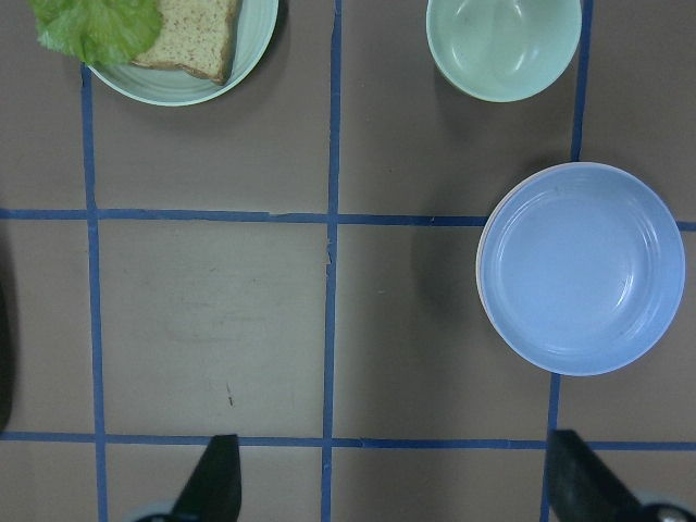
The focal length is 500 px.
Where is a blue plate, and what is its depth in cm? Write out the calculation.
Position in the image: (581, 255)
Edge pixels: (519, 185), (644, 352)
Size in pixels = sqrt((644 - 519)^2 + (352 - 185)^2) = 209 px
Actual size ≈ 21.2 cm
Depth = focal length * actual size / size in pixels = 500 * 21.2 / 209 = 50.7 cm
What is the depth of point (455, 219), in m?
0.512
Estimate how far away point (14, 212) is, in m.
0.504
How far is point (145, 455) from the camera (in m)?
0.540
